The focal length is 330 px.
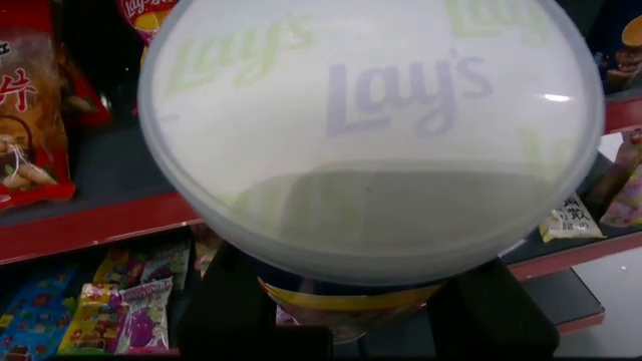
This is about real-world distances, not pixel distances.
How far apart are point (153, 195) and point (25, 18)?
0.915 ft

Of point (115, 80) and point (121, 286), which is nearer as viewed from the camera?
point (115, 80)

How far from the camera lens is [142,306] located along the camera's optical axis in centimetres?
65.0

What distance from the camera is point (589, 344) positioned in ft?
3.59

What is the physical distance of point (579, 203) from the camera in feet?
2.56

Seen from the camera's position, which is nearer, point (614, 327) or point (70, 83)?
point (70, 83)

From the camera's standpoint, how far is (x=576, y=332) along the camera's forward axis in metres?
1.11

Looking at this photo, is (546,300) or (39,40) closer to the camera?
(39,40)

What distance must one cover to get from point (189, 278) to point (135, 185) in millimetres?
432

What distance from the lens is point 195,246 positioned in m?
0.77

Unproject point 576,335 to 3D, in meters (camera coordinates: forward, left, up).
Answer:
(1.109, -0.858, -0.508)

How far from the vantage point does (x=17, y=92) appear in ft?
1.16

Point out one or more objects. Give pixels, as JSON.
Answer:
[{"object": "chip can", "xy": [371, 130]}]

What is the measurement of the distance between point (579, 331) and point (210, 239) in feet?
4.08

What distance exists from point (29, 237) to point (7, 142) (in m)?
0.10

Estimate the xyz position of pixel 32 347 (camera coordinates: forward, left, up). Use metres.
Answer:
(0.649, 0.581, -0.323)

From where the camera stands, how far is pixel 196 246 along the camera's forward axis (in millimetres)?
764

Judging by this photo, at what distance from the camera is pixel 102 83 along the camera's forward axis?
19.74 inches
